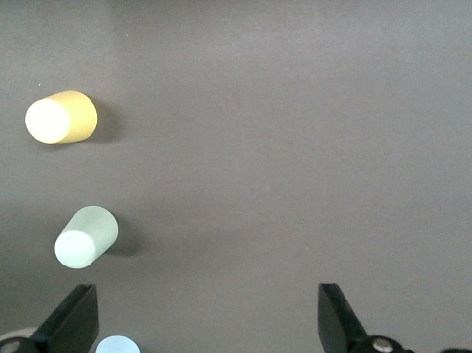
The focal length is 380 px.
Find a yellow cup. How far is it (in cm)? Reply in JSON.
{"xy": [61, 119], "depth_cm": 47.7}
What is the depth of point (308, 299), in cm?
62.9
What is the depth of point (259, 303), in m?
0.628
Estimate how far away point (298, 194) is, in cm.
59.3
